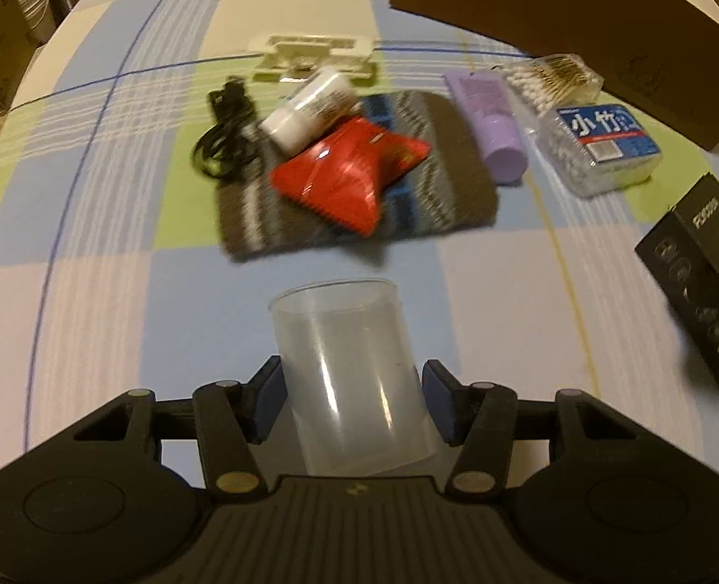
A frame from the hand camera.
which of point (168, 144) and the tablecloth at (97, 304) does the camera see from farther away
point (168, 144)
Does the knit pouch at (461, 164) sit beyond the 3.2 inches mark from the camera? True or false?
true
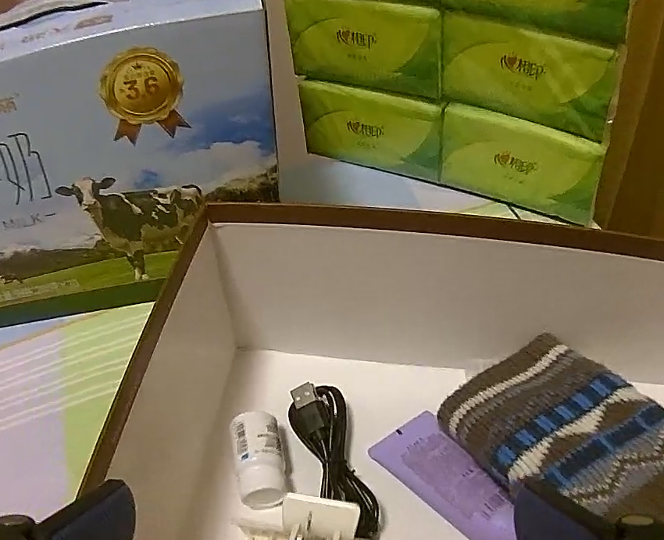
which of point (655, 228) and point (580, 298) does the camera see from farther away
point (655, 228)
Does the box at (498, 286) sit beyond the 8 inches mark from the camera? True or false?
true
